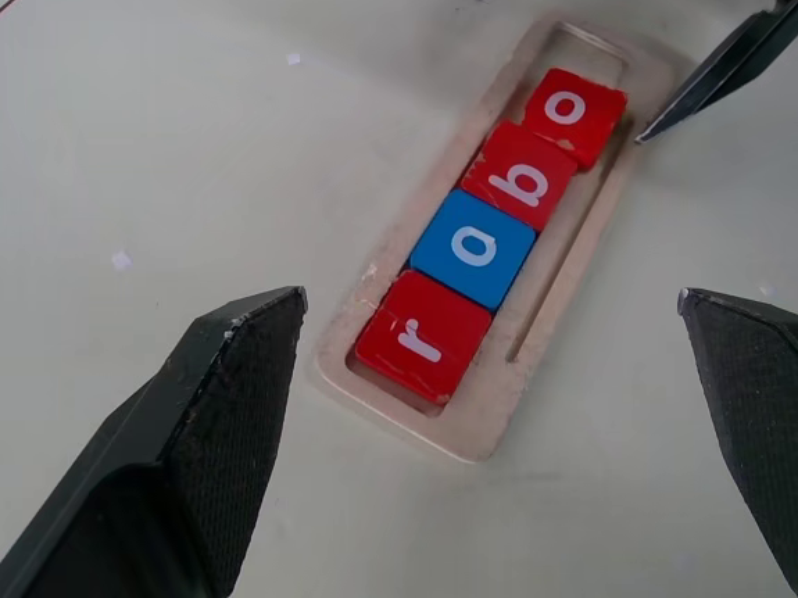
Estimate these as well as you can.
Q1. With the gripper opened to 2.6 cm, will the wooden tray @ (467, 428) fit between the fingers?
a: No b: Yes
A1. a: No

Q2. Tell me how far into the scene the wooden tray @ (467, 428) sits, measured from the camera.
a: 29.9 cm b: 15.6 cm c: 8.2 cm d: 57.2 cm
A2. b: 15.6 cm

